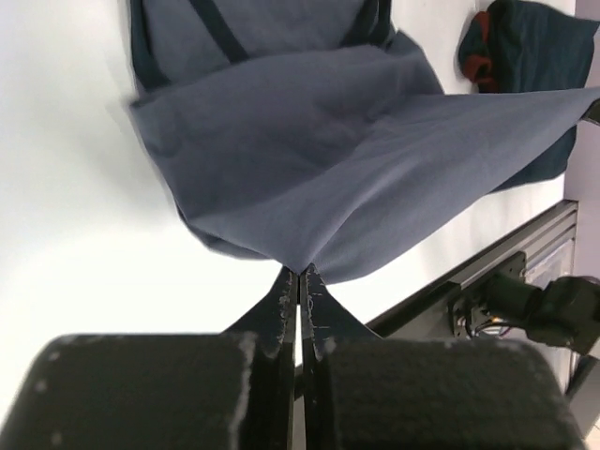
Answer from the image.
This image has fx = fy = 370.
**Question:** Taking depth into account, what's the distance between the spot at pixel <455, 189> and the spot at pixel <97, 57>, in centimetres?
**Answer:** 22.6

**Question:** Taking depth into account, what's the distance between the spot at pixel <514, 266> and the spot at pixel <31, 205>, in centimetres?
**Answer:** 62.0

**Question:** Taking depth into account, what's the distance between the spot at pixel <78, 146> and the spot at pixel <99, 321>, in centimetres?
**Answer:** 11.6

